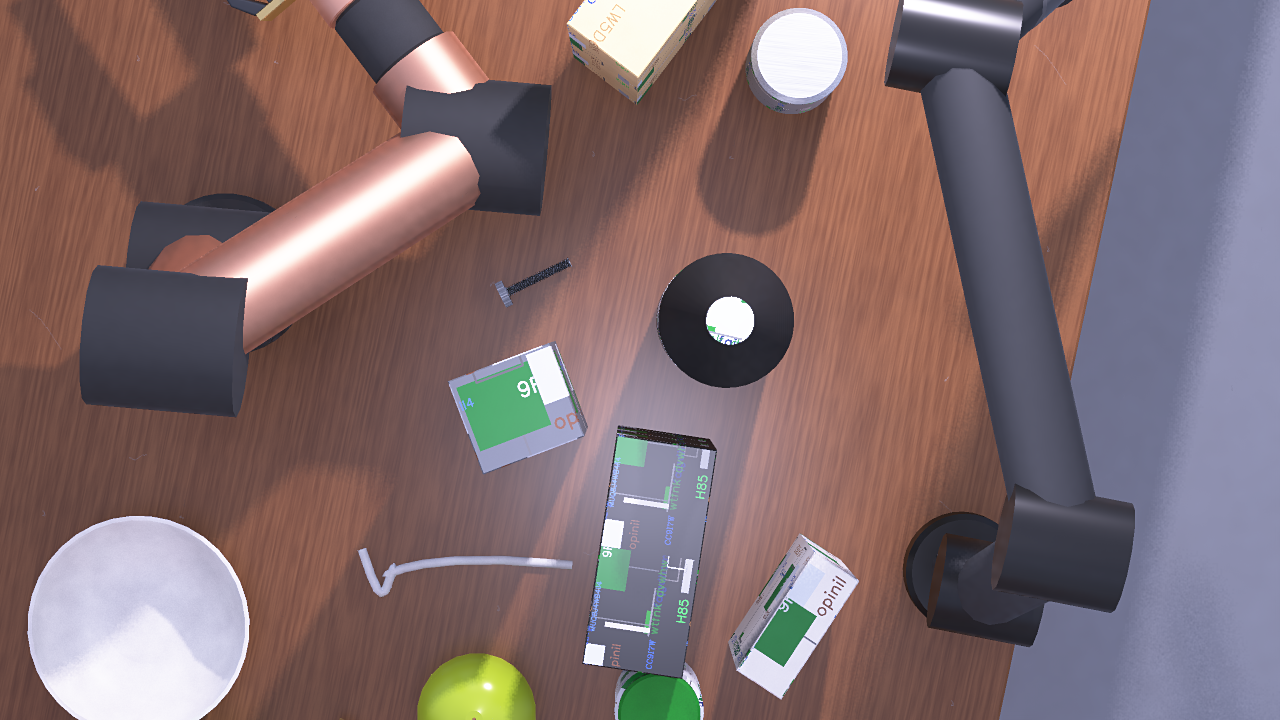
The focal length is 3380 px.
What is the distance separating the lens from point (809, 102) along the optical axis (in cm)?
231.0

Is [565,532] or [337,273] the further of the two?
[565,532]

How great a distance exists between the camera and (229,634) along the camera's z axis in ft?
7.916

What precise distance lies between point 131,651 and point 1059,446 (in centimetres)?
80.4

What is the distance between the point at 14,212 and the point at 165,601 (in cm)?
30.0

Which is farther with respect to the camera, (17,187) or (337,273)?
(17,187)

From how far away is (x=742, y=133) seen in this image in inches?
95.59

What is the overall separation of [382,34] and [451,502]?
0.372 metres

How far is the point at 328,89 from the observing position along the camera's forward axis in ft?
7.962

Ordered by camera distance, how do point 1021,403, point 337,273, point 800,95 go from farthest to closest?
point 800,95 > point 337,273 > point 1021,403

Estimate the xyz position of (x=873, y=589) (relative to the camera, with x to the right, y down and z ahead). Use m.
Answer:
(0.168, 0.165, 2.432)

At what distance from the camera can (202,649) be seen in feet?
7.957

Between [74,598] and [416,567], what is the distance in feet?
0.806

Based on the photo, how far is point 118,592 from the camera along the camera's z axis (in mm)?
2427

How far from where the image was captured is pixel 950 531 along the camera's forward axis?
239.7 cm

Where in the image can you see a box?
[650,552]

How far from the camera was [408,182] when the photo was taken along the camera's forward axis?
219.5 cm

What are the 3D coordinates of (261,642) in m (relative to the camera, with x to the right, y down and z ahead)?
(-0.273, 0.203, 2.432)
